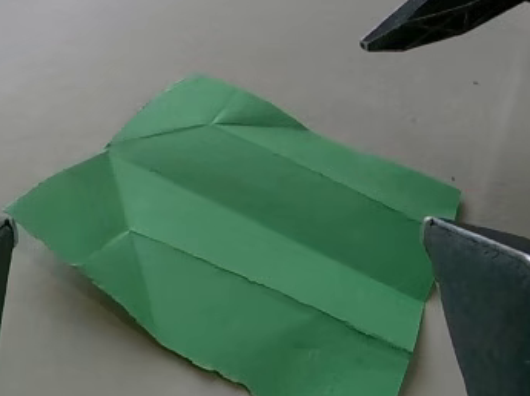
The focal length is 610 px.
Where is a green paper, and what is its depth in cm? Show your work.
Position in the image: (257, 243)
Endpoints: (74, 165), (418, 325)
Size in the image = √((418 − 74)² + (325 − 165)²) = 379 px
Actual size ≈ 14.2 cm
Distance from the camera = focal length × actual size / size in the image = 610 × 14.2 / 379 = 22.9 cm
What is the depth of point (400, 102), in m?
0.298
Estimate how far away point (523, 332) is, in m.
0.074
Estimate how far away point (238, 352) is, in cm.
19.7
